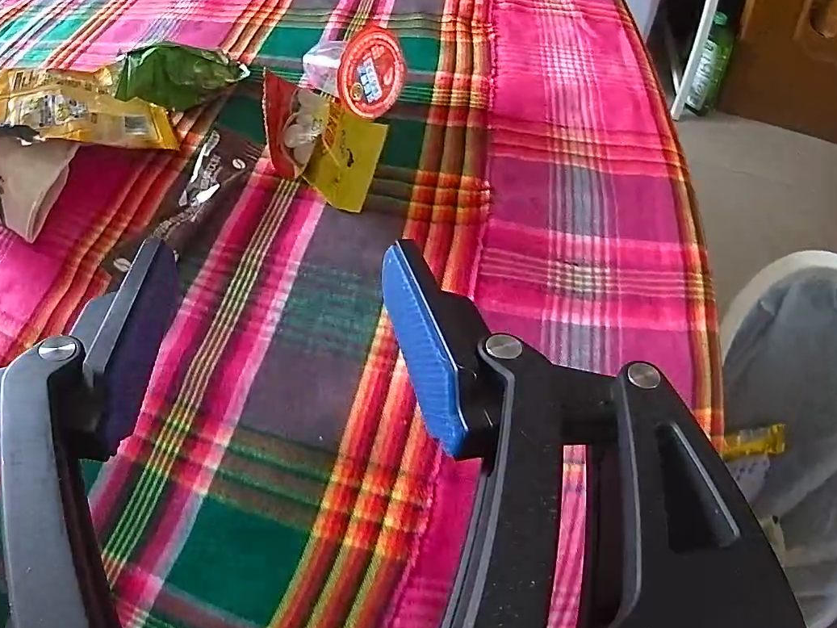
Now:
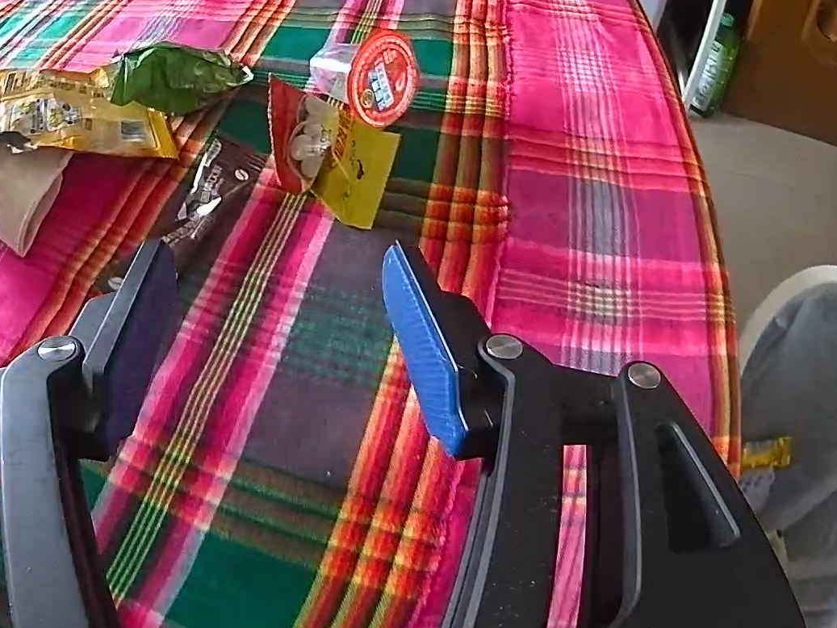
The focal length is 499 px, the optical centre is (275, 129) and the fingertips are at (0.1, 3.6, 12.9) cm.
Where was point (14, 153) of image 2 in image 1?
[23, 146]
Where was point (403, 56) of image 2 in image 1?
[391, 52]
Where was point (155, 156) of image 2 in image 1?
[157, 147]
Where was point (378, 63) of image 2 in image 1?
[366, 58]
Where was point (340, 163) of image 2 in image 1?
[331, 151]
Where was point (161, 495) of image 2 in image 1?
[162, 462]
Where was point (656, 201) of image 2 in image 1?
[635, 186]
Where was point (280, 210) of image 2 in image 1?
[275, 195]
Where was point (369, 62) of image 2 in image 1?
[357, 57]
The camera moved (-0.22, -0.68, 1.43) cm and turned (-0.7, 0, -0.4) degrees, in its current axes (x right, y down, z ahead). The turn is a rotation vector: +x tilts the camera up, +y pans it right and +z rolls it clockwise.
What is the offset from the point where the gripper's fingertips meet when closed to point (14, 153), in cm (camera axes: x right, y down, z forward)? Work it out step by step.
Match in image 1: (23, 146)
Lens distortion: too large to triangulate
Depth ≈ 21.6 cm
Right of the camera ≈ -12.6 cm
Down from the camera ≈ 1.2 cm
Offset = (right, down, depth) - fingertips = (-12.6, 1.2, 21.6) - (0.1, 3.6, 12.9) = (-12.7, -2.4, 8.7) cm
Between the fingers? no
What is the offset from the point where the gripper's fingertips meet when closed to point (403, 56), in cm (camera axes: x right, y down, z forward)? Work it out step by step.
Match in image 1: (391, 52)
Lens distortion: too large to triangulate
Depth ≈ 22.9 cm
Right of the camera ≈ 6.1 cm
Down from the camera ≈ -3.5 cm
Offset = (right, down, depth) - fingertips = (6.1, -3.5, 22.9) - (0.1, 3.6, 12.9) = (6.0, -7.1, 10.0) cm
Between the fingers? no
